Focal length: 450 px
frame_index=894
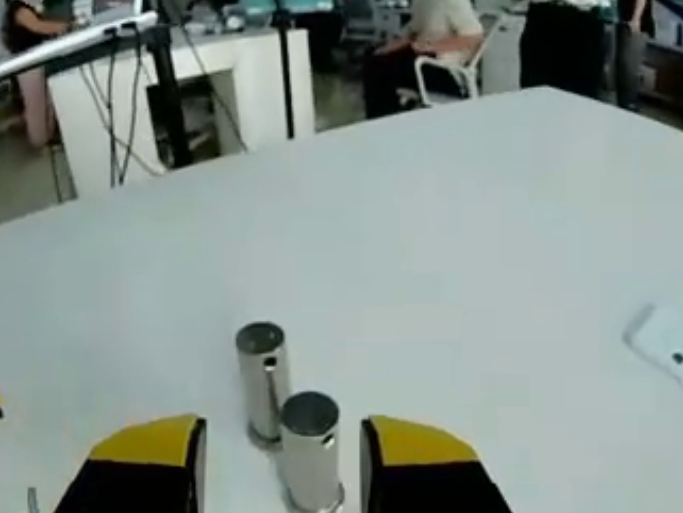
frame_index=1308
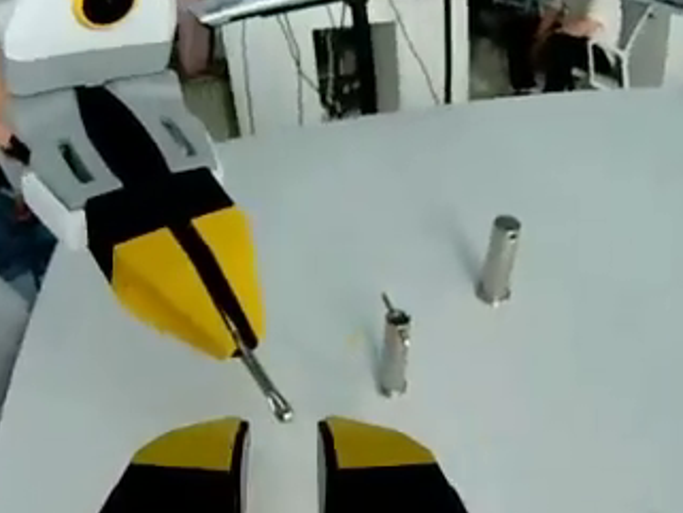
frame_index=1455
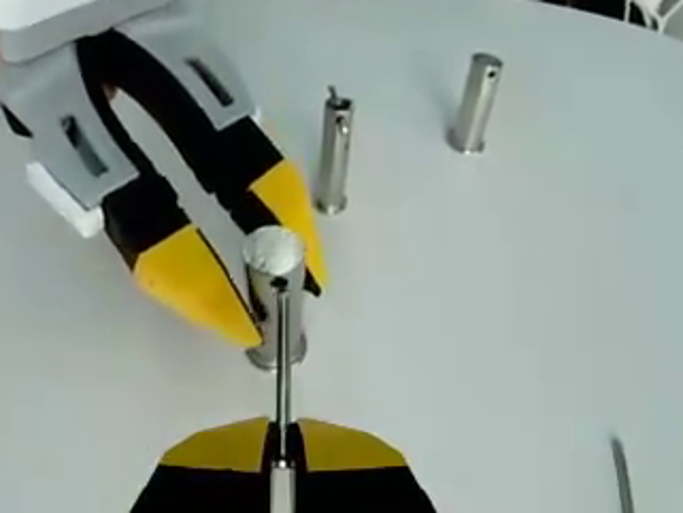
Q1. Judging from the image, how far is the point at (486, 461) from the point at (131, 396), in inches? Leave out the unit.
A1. 5.8

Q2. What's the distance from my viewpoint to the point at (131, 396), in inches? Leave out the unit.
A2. 6.4

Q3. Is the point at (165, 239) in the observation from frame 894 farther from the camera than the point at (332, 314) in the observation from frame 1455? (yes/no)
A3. yes

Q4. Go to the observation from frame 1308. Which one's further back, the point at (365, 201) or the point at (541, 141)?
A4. point at (541, 141)

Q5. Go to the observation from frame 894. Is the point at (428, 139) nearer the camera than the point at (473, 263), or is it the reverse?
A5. point at (473, 263)

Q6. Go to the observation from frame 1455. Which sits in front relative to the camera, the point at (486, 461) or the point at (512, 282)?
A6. point at (486, 461)

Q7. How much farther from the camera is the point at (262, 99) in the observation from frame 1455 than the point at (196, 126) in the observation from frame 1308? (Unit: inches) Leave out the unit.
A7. 5.2

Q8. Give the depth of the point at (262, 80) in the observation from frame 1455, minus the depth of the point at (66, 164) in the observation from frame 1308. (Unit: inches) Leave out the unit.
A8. 7.5

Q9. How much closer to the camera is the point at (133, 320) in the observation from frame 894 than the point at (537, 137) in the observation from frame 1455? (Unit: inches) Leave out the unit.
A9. 1.7

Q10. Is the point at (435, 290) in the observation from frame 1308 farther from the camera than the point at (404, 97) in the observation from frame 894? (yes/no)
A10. no

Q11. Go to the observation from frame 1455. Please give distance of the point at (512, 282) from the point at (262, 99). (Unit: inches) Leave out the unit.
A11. 8.3

